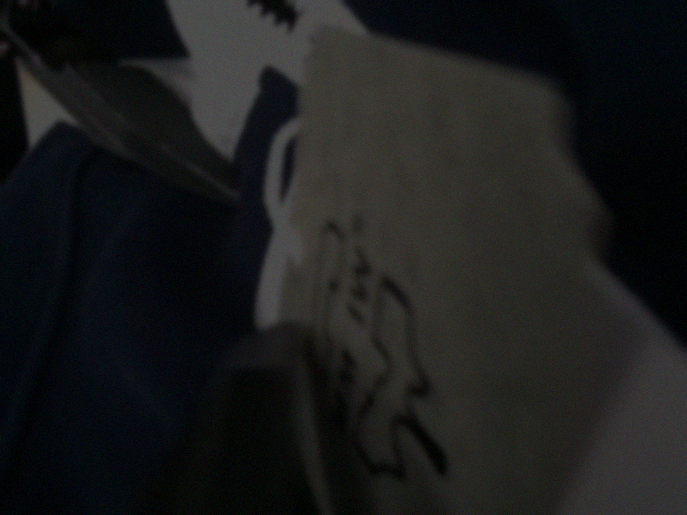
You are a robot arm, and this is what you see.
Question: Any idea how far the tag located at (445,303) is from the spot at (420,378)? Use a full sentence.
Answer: In the real scene, the tag located at (445,303) and the spot at (420,378) are separated by 0.8 cm, point to point.

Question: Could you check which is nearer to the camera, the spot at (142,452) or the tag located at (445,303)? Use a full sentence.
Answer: Between the spot at (142,452) and the tag located at (445,303), the lens is nearest to the tag located at (445,303).

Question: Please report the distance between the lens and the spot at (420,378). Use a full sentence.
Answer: The scene depth at the spot at (420,378) is 6.7 cm.

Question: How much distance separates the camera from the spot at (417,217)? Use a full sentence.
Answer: Measured from the camera, the spot at (417,217) is 6.8 cm away.

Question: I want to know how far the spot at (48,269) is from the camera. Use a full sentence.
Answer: Along the camera's viewing axis, the spot at (48,269) is 13.7 cm out.

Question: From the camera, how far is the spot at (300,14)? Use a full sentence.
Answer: In camera coordinates, the spot at (300,14) has a depth of 14.5 cm.

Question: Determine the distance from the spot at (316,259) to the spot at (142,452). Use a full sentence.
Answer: The straight-line distance between the spot at (316,259) and the spot at (142,452) is 4.0 cm.

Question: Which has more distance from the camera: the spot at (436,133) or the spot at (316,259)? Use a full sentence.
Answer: Depth comparison of the spot at (316,259) and the spot at (436,133): the farther is the spot at (316,259).

